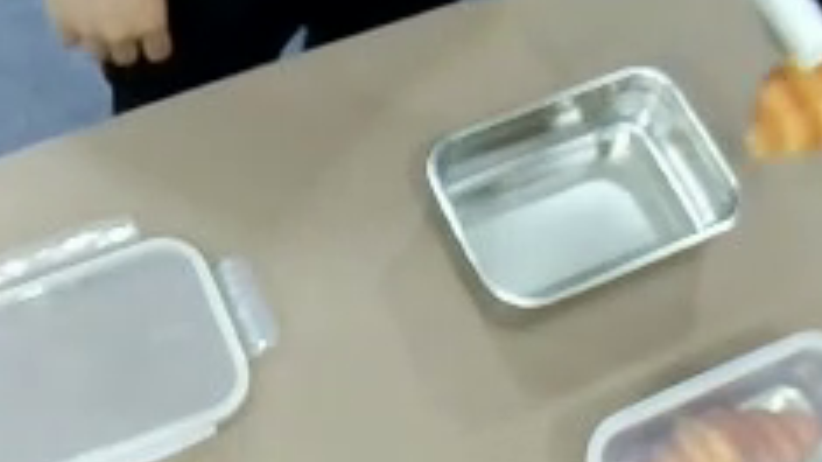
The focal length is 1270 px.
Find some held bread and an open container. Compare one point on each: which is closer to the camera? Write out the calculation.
Held bread: pixel (802, 96), depth ≈ 61.2 cm
Open container: pixel (582, 183), depth ≈ 84.1 cm
Depths: 61.2 < 84.1
Closer to the camera: held bread
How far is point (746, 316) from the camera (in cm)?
79.8
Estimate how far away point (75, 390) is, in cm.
76.9
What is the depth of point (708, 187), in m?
0.81
